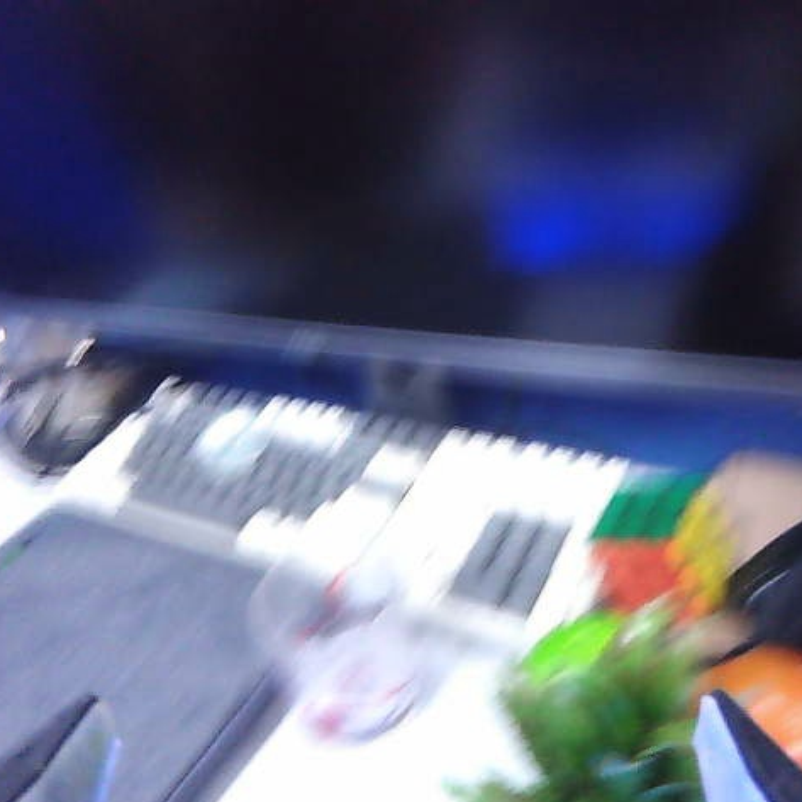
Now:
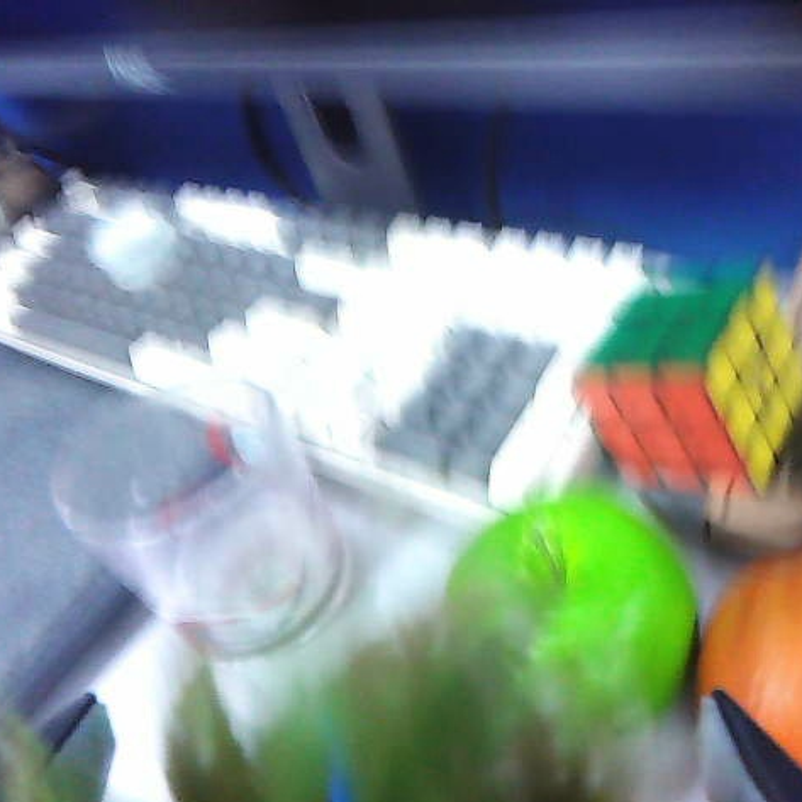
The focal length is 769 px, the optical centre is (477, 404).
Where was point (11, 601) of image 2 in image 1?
[179, 708]
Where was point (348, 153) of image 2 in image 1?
[403, 390]
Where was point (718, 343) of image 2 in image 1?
[678, 526]
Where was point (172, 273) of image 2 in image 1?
[268, 465]
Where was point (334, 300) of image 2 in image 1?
[402, 489]
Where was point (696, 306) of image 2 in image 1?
[663, 503]
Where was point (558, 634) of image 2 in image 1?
hidden
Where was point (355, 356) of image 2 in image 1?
[423, 530]
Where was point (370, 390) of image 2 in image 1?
[435, 554]
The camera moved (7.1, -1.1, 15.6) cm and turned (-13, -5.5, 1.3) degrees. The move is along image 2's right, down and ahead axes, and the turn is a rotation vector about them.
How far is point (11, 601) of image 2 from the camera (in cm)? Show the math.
Match in image 1: (179, 708)
Lens distortion: small
With the camera's turn undone = (179, 708) rotated by (13, 5.5, -1.3) degrees = (281, 519)
Parallax in x = 281 - 11 = 270 px
Pixels from centre = 281 - 477 = -196 px
Depth = (focal length * move right - pixels from centre * move ahead) / parallax = (769 * 7.1 - (-196) * 15.6) / 270 = (5459.9 - (-3057.6)) / 270 = 8517.5 / 270 = 31.5 cm
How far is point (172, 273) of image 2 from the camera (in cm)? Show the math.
Match in image 1: (268, 465)
Lens distortion: small
With the camera's turn undone = (268, 465) rotated by (13, 5.5, -1.3) degrees = (344, 294)
Parallax in x = 344 - 172 = 172 px
Pixels from centre = 344 - 477 = -133 px
Depth = (focal length * move right - pixels from centre * move ahead) / parallax = (769 * 7.1 - (-133) * 15.6) / 172 = (5459.9 - (-2074.8)) / 172 = 7534.7 / 172 = 43.8 cm
